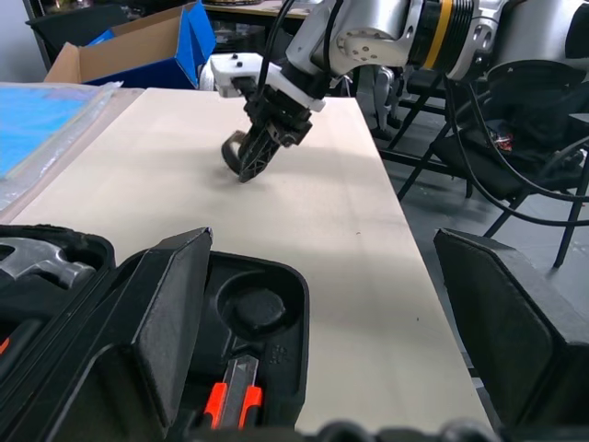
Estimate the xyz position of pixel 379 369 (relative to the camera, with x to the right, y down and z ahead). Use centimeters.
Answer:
(5.6, 9.4, 23.0)

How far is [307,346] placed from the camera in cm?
21.5

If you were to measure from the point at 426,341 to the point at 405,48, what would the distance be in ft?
0.71

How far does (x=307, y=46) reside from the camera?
0.31 metres

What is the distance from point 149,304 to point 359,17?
276mm

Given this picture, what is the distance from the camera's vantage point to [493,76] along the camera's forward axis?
0.28m

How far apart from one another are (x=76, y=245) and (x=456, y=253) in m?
0.27

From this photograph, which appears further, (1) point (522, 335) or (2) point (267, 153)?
(2) point (267, 153)

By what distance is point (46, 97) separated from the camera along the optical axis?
0.56 meters

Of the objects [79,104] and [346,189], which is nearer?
[346,189]

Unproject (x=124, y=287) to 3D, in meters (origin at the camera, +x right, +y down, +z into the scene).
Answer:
(-0.031, 0.012, 0.067)

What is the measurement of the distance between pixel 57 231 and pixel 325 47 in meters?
0.26

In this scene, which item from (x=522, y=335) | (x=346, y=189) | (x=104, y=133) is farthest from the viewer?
(x=104, y=133)

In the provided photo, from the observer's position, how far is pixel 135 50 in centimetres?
91.3

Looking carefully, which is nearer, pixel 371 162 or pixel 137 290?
pixel 137 290

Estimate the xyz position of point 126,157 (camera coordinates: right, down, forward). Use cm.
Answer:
(-19.9, -7.6, 43.8)

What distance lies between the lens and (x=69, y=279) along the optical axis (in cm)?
24.5

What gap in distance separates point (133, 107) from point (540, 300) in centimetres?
62.1

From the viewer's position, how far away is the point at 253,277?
10.42 inches

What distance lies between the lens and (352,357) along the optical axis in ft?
0.78

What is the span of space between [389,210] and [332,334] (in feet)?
0.57

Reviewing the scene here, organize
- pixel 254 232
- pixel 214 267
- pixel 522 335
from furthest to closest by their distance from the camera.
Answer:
pixel 254 232 > pixel 214 267 > pixel 522 335

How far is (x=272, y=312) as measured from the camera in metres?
0.24
